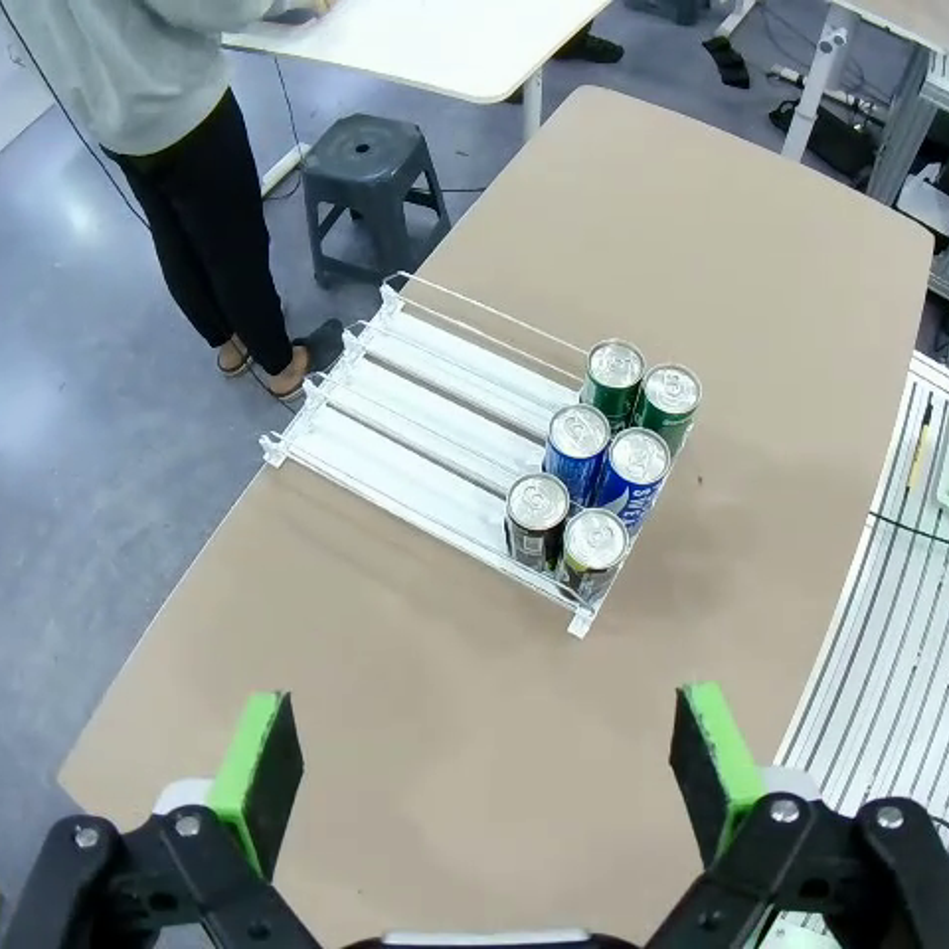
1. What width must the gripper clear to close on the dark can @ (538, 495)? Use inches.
1.8 inches
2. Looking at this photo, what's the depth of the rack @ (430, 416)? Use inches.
Approximately 29.5 inches.
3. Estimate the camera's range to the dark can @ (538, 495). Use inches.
I'd say 22.9 inches.
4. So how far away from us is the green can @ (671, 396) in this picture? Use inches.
Maybe 23.5 inches.
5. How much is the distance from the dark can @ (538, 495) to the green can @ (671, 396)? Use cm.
Estimated: 14.4 centimetres.
